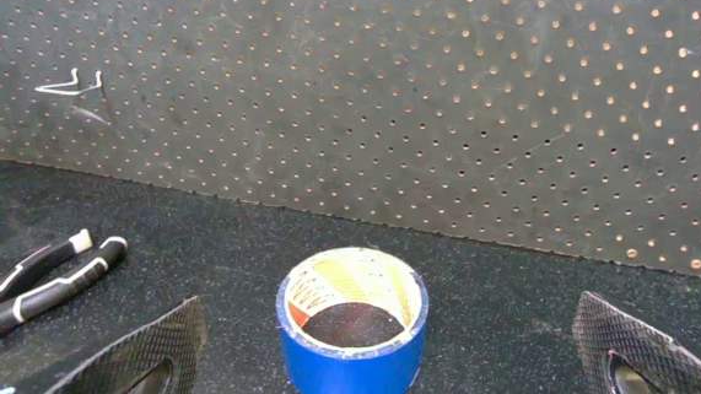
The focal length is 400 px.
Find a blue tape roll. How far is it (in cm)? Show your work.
Pixel: (328, 368)
Edge pixels: (279, 320), (425, 320)
Apparent size = 425 - 279 = 146 px
Real size ≈ 8.4 cm
Depth = focal length * real size / apparent size = 400 * 8.4 / 146 = 23.0 cm
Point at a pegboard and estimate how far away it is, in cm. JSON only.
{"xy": [544, 115], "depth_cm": 31.7}
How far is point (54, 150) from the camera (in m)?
0.45
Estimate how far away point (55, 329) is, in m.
0.27
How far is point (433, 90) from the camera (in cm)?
32.9
